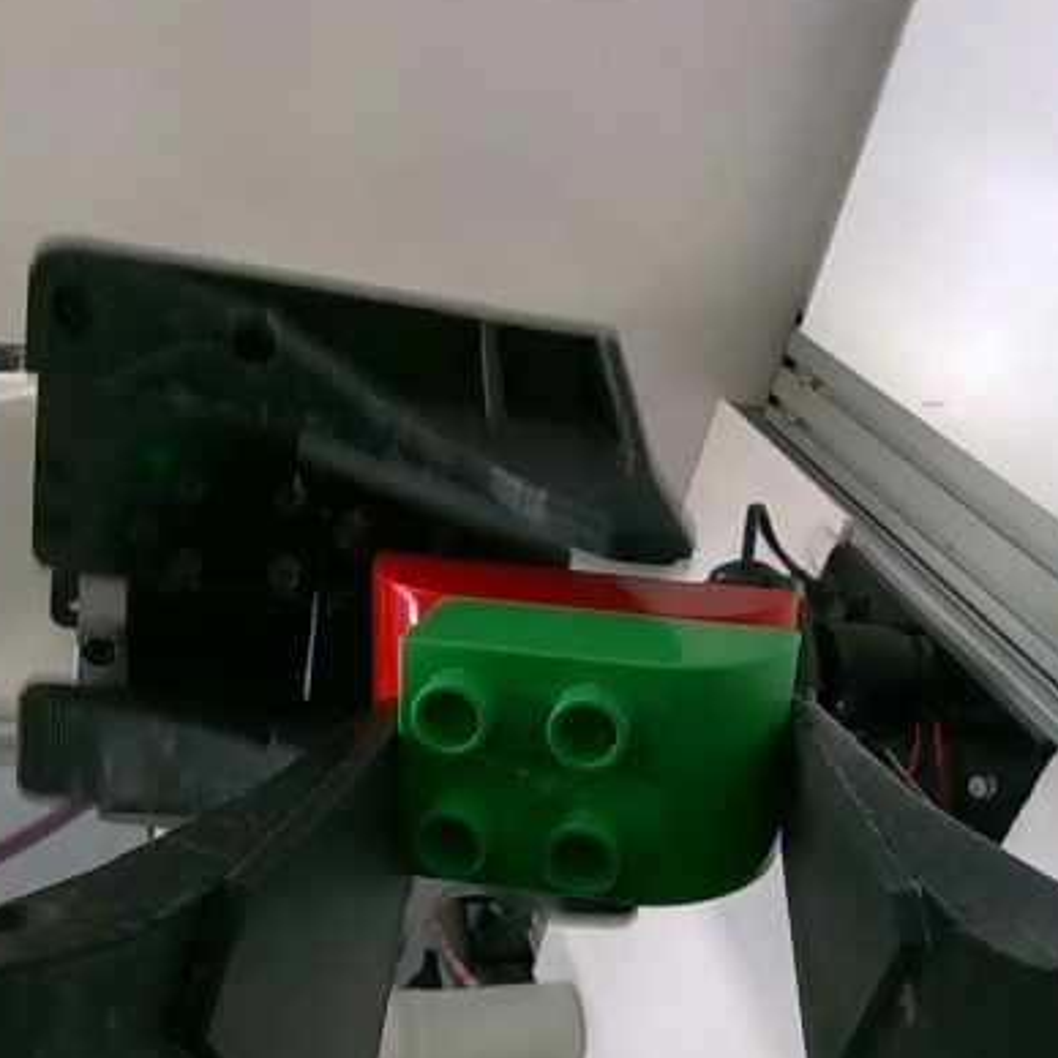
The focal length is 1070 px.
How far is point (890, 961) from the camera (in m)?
0.081
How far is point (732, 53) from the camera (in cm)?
65.7
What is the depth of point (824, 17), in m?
0.662
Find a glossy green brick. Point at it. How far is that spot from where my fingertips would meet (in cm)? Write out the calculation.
Where the fingertips would meet: at (597, 721), depth ≈ 14.9 cm
Glossy green brick: at (590, 748), depth ≈ 12.5 cm
Ahead = object depth - fingertip depth = 12.5 - 14.9 = -2.4 cm
Right of the fingertips ≈ 0.0 cm
Down from the fingertips ≈ 0.0 cm
Distance = √(ahead² + right² + down²) = √((-2.4)² + 0.0² + 0.0²) = 2.4 cm
